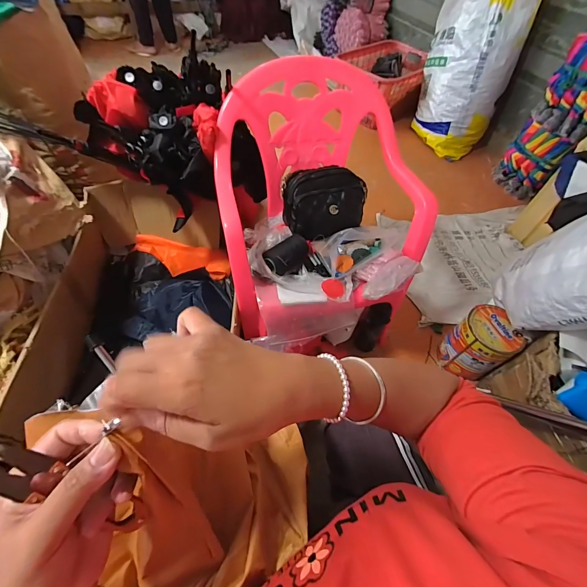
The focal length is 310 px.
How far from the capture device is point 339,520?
0.272 metres

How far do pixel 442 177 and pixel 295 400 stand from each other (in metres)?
1.698

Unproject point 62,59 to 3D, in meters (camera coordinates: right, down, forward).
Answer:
(-0.642, -0.649, 0.851)

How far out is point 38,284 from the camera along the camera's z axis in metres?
0.723

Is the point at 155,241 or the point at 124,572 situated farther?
the point at 155,241

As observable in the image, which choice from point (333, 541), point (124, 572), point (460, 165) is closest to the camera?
point (333, 541)

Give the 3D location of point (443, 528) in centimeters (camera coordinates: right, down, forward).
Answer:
(10.2, 16.1, 20.9)

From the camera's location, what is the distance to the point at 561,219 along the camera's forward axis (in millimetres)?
1103

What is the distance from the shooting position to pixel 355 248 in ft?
2.491

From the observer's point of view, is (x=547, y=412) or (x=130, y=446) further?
(x=547, y=412)

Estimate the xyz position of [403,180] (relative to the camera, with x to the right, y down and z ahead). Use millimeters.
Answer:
(262, -270, 732)

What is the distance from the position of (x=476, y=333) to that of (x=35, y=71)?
1369mm

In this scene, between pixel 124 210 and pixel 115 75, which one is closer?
pixel 115 75

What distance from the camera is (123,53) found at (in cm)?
205.0

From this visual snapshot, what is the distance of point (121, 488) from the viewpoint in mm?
206

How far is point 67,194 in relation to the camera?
81.0cm

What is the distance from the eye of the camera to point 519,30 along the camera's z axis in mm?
1345

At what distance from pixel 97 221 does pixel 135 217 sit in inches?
4.48

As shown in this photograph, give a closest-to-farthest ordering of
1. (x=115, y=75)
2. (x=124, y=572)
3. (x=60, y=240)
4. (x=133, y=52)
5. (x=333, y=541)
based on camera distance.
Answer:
(x=333, y=541) < (x=124, y=572) < (x=115, y=75) < (x=60, y=240) < (x=133, y=52)

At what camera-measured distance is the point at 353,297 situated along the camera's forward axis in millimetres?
715

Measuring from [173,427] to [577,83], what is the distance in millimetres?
1760

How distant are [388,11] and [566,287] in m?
2.284

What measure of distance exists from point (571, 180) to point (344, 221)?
84.8cm
